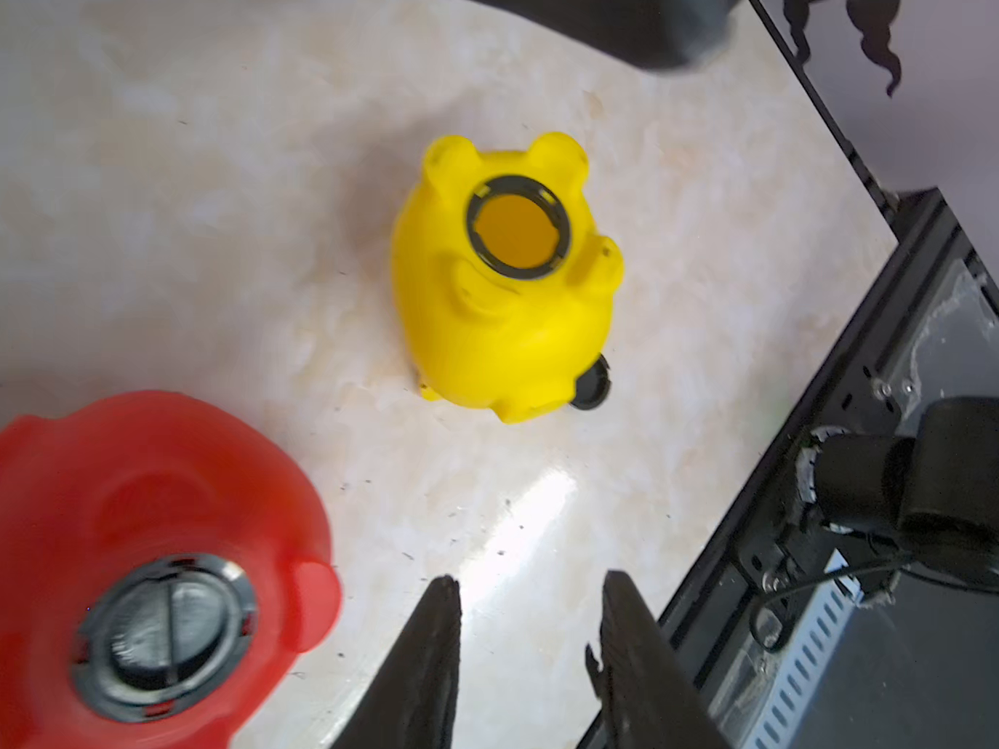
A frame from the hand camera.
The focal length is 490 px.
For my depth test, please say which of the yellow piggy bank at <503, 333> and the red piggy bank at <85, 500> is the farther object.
The yellow piggy bank, I'd say.
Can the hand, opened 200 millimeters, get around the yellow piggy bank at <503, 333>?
Yep.
